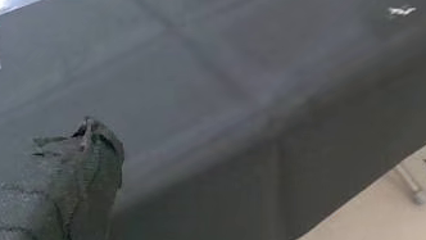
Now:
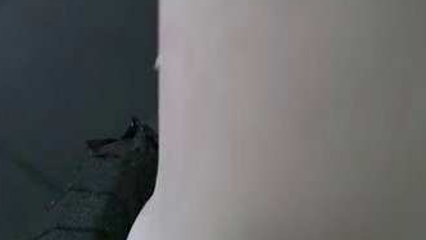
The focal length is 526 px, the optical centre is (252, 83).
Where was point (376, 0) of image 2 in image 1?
out of view
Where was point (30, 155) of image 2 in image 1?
out of view
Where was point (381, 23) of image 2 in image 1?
out of view
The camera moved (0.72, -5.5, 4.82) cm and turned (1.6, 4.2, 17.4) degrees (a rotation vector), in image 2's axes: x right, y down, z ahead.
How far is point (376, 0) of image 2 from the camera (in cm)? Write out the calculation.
Match in image 1: out of view, so can't triangulate
Depth by eye ≈ 5.0 cm
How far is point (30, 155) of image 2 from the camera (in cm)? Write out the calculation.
Match in image 1: out of view, so can't triangulate
Depth by eye ≈ 23.8 cm
